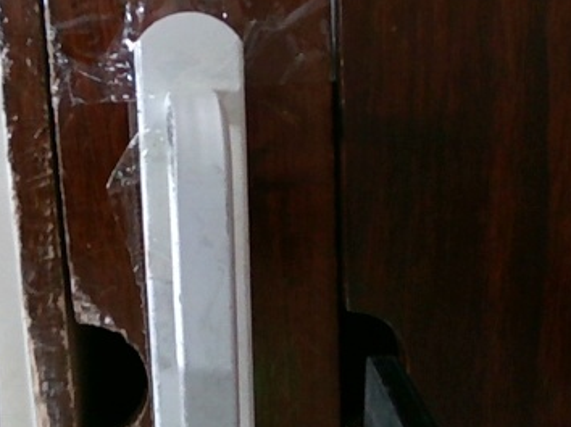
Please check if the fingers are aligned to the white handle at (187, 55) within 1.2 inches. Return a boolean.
False
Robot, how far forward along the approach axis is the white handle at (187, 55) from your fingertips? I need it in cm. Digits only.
2.3
